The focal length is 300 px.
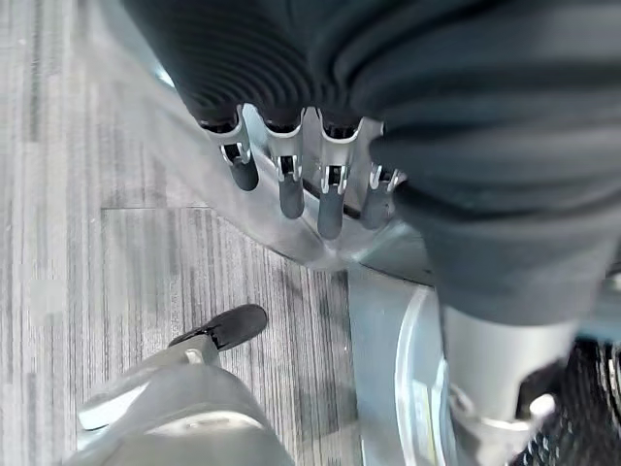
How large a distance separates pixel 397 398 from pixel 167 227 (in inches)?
19.33

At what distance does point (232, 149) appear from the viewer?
13.9cm

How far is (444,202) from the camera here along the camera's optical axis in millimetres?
64

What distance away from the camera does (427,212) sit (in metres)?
0.068

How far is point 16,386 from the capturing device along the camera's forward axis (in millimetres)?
484

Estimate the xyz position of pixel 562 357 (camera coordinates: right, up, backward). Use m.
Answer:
(0.054, -0.024, -0.067)

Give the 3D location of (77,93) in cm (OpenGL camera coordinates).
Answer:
(-44.1, 28.8, -55.9)

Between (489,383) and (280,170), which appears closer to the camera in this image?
(489,383)

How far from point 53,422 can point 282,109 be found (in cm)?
66.0

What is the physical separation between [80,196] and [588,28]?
680mm

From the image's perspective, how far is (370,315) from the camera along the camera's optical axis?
21.67 inches

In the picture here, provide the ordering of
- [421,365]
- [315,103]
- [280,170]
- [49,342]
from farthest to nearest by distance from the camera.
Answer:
[49,342] > [421,365] > [280,170] > [315,103]

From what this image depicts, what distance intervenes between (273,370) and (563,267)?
59.1cm

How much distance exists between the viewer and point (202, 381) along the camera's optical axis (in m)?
0.208

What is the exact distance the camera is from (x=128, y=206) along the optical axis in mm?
557

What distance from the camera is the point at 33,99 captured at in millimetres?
542

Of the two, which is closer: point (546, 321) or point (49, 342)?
point (546, 321)

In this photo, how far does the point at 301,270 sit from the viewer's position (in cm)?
62.2

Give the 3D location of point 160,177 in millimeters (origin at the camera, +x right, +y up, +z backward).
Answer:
(-295, 138, -576)

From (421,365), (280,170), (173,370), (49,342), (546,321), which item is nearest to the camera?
(546,321)

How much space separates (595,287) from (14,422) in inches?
28.85

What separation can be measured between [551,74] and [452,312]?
5.1cm

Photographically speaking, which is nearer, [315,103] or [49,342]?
[315,103]
